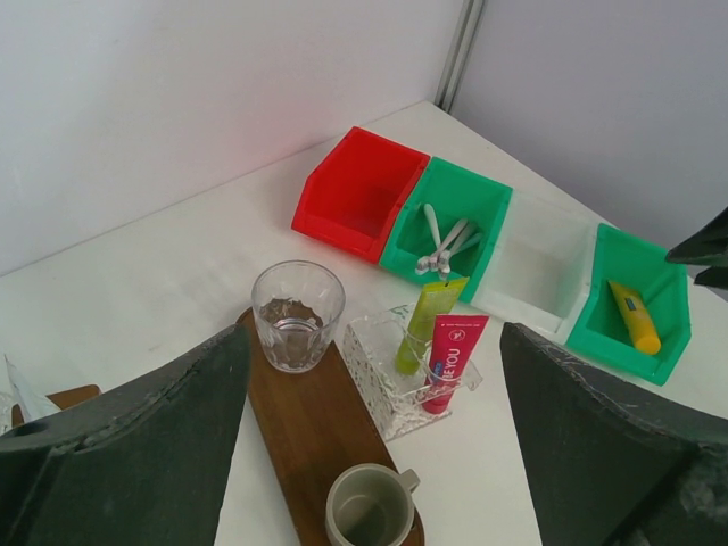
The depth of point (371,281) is sixty-two centimetres.
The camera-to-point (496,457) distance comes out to forty-nine centimetres.
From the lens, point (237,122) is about sixty-four centimetres away.
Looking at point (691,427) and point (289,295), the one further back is point (289,295).
